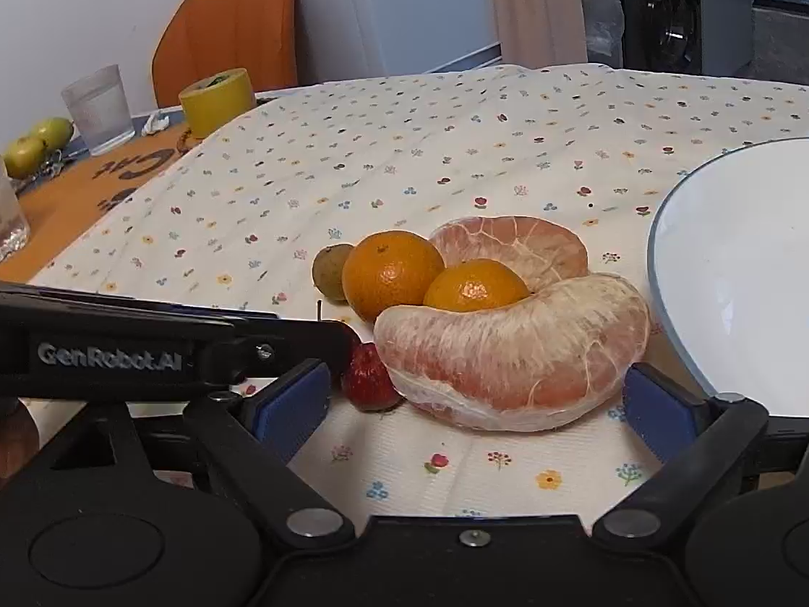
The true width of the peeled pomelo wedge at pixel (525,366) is 0.041 m.
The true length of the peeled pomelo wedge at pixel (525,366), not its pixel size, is 0.083 m.
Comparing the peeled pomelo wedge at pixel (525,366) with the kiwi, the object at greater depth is the kiwi.
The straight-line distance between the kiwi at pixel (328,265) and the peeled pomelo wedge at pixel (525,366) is 0.113 m.
